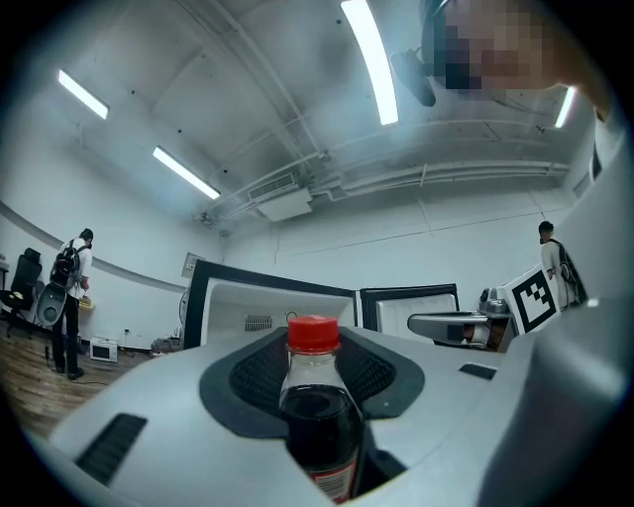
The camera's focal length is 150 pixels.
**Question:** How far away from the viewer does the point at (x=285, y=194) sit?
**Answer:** Depth: 7.7 feet.

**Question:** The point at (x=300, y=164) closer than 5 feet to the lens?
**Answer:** No.

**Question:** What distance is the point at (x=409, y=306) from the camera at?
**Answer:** The point at (x=409, y=306) sits about 1.4 feet away.

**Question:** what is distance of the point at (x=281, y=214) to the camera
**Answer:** Around 9.3 feet.

